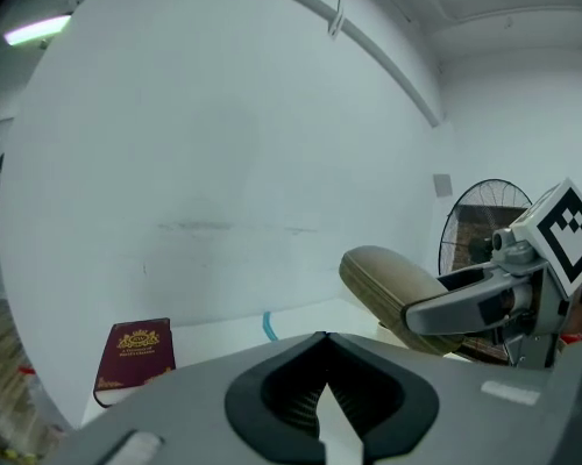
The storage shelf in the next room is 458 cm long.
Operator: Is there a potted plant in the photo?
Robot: No, there is no potted plant in view.
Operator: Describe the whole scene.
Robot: A gripper with dark fingertips points toward a white surface in front of a white wall. A dark red booklet with a gold emblem stands on the left, and on the right another gripper arm with a black-and-white marker is by a rounded tan object. A wheel-like object with thin spokes is visible behind that arm.
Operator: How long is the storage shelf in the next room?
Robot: The storage shelf in the next room is 458 cm long.
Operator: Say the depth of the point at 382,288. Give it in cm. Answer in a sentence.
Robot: The distance from the camera to the point at 382,288 is 14.6cm.
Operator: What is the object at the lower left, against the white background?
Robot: A dark red passport-style booklet
